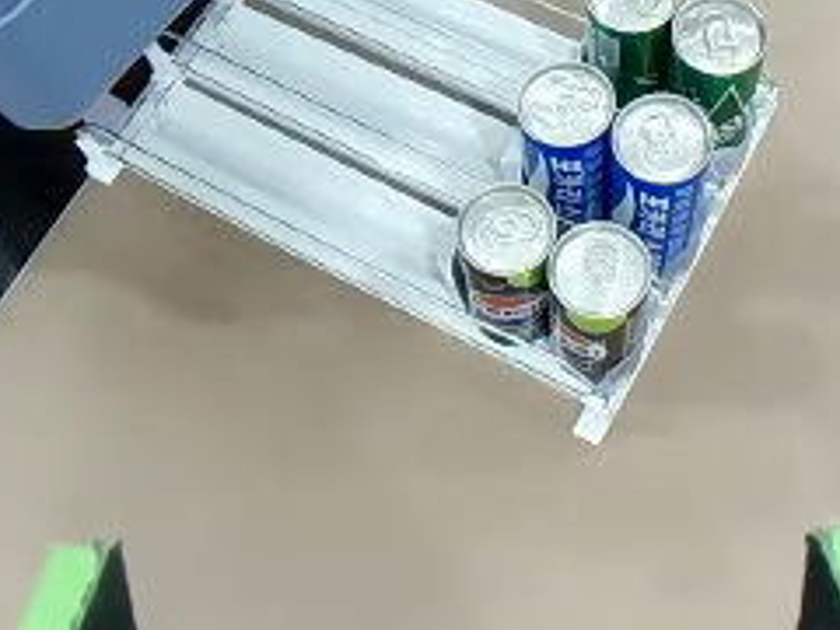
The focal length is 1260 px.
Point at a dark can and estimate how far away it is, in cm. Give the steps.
Position in the image: (600, 264)
Edges: (554, 302), (645, 302)
Span in pixels = 645 - 554 = 91 px
Physical span ≈ 4.5 cm
Depth = focal length * physical span / span in pixels = 1260 * 4.5 / 91 = 62.3 cm
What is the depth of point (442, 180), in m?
0.785
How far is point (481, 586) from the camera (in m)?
0.677
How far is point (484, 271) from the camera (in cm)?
63.3
